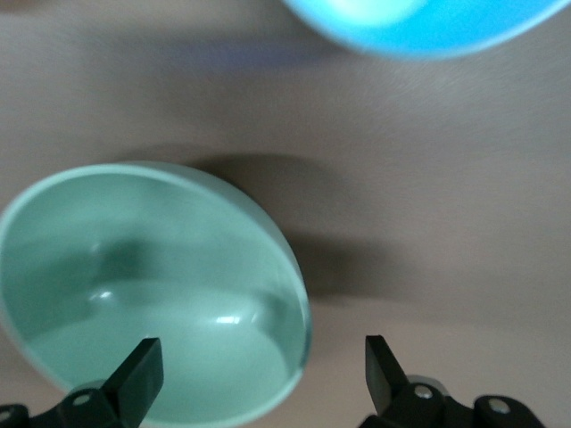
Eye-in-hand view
[request] To group a napkin with the green bowl at x=121, y=253, which side of the photo, left or right, should it be placed on?
[reply] left
[request] The green bowl at x=121, y=253 lands on which side, right or left, if the image is flipped top-to-bottom?
[reply] left
